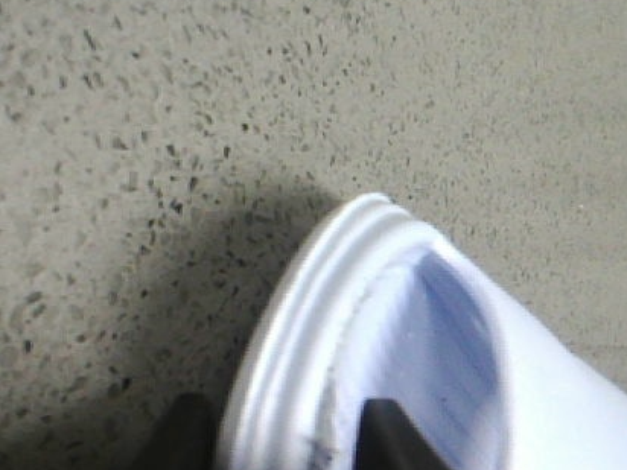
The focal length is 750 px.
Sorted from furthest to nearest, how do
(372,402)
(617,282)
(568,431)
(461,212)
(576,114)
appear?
1. (617,282)
2. (576,114)
3. (461,212)
4. (568,431)
5. (372,402)

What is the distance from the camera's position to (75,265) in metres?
0.12

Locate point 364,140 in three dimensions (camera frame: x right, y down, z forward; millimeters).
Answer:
(13, -25, 196)

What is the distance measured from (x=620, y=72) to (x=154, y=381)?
0.34 m

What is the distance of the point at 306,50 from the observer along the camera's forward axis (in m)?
0.18

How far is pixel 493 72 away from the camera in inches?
10.48

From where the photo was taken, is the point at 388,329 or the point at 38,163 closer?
the point at 38,163

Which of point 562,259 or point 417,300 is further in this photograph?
point 562,259

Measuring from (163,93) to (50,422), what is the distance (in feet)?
0.20

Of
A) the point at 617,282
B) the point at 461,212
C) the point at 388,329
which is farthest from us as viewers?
the point at 617,282

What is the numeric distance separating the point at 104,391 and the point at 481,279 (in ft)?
0.30

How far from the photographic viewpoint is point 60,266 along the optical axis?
0.12 m

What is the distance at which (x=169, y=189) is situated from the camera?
0.14 metres

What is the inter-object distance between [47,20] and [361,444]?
0.270 ft

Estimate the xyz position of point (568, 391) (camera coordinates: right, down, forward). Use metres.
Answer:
(0.062, 0.038, 0.187)

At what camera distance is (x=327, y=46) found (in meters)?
0.18

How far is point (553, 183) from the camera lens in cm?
30.9

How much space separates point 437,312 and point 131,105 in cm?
8.2

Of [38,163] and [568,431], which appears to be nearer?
[38,163]

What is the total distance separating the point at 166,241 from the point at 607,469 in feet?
0.42

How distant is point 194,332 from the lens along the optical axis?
142 millimetres

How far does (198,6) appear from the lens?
14.9 centimetres

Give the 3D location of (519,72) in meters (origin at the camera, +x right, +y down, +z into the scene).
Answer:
(0.077, -0.061, 0.285)
